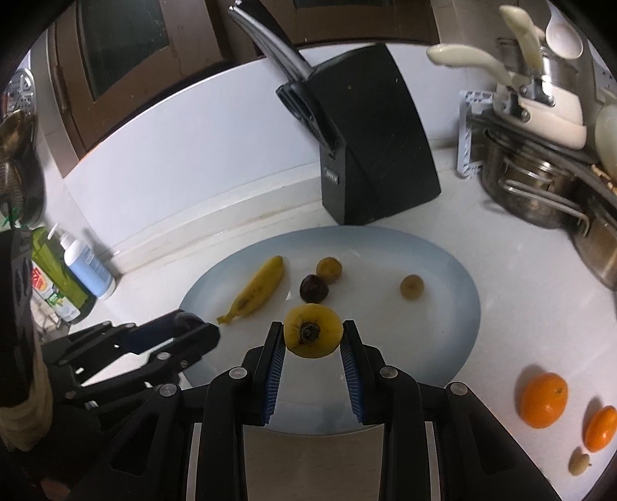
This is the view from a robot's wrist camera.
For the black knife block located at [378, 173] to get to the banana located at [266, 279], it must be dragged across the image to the left.
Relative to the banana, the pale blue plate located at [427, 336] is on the right in the image.
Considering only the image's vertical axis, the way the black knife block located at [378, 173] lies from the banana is up.
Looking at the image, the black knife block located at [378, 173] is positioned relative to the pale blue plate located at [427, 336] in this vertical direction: up.
